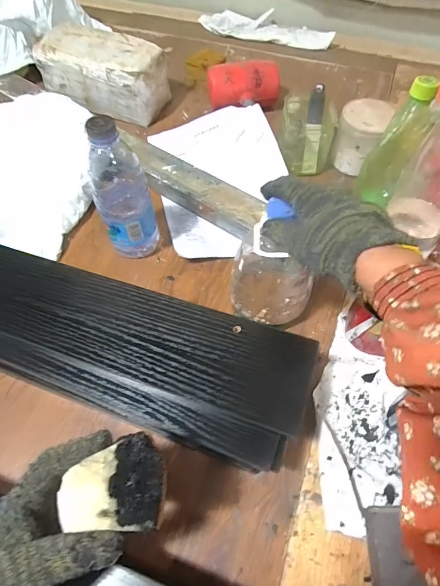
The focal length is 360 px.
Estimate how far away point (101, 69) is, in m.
0.625
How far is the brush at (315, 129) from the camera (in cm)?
58.8
